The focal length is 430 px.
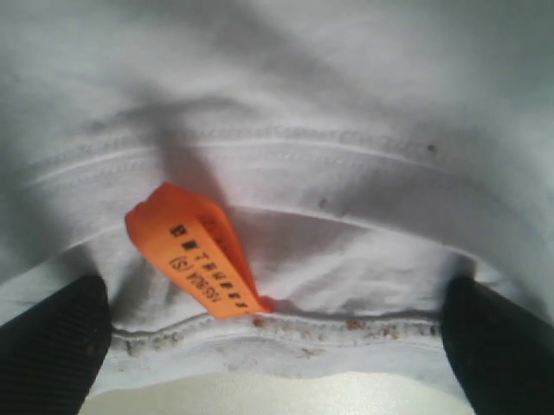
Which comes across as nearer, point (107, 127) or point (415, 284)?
point (107, 127)

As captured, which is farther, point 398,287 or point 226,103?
point 398,287

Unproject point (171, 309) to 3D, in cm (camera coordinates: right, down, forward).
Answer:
(-2.9, 3.3, 12.0)

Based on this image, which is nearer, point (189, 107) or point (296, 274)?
point (189, 107)

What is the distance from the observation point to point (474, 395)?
106 mm

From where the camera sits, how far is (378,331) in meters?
0.12

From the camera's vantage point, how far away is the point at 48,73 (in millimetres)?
77

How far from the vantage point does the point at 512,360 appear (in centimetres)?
9.1

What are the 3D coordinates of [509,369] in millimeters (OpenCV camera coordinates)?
(50, 38, 92)

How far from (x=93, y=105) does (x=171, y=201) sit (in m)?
0.02

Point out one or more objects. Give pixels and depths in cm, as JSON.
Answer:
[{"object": "orange neck tag", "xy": [196, 250], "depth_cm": 9.1}]

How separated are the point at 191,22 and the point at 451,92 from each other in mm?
50

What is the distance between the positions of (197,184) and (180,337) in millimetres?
56

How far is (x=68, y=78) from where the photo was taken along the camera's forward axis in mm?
78

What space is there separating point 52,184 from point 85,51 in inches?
1.27

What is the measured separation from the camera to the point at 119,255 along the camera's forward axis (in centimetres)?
11.2

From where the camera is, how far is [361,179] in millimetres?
90

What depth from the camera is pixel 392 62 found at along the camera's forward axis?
0.258 ft
